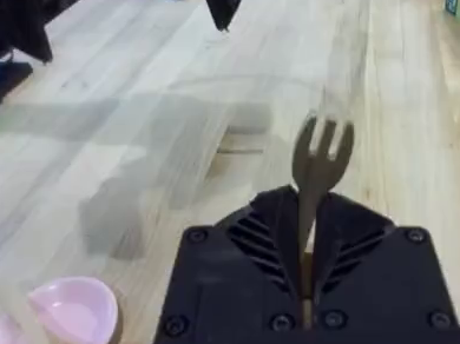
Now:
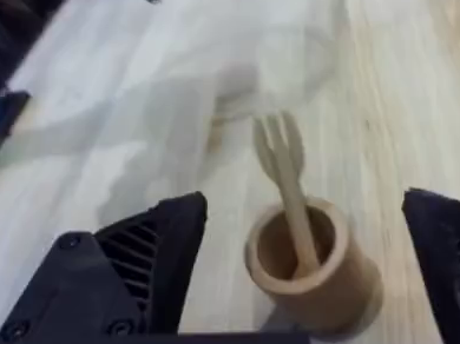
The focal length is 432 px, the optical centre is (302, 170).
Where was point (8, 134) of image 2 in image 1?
[0, 101]
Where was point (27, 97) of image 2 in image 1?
[30, 71]
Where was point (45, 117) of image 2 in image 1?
[43, 96]
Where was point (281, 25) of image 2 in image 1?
[301, 78]
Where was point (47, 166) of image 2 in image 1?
[35, 145]
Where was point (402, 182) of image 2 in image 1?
hidden
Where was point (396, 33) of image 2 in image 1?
[406, 118]
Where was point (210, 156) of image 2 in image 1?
[210, 181]
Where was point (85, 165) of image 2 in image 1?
[77, 155]
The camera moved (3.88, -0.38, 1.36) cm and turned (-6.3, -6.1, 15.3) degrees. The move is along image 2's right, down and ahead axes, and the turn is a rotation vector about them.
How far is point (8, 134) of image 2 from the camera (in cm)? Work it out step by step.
Match in image 1: (0, 101)
Lens distortion: small
Corrected for the turn = (0, 101) rotated by (6.3, 6.1, -15.3) degrees = (47, 131)
Parallax in x = 47 - 8 = 39 px
Pixels from centre = 47 - 302 = -255 px
Depth = (focal length · move right - pixels from centre · move ahead) / parallax = (432 · 3.88 - (-255) · 1.36) / 39 = (1676.16 - (-346.8)) / 39 = 2022.96 / 39 = 51.9 cm
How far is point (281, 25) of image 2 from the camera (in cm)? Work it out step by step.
Match in image 1: (301, 78)
Lens distortion: small
Corrected for the turn = (301, 78) rotated by (6.3, 6.1, -15.3) degrees = (316, 25)
Parallax in x = 316 - 281 = 35 px
Pixels from centre = 316 - 302 = 14 px
Depth = (focal length · move right - pixels from centre · move ahead) / parallax = (432 · 3.88 - 14 · 1.36) / 35 = (1676.16 - 19.04) / 35 = 1657.12 / 35 = 47.3 cm
